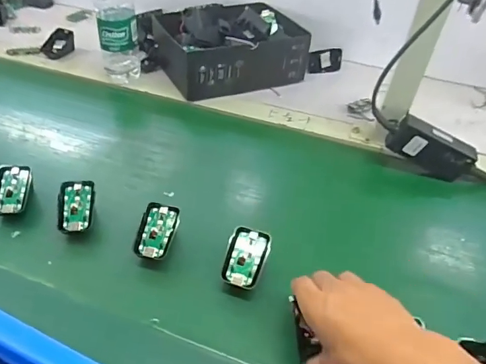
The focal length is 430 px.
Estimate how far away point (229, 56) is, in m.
0.748
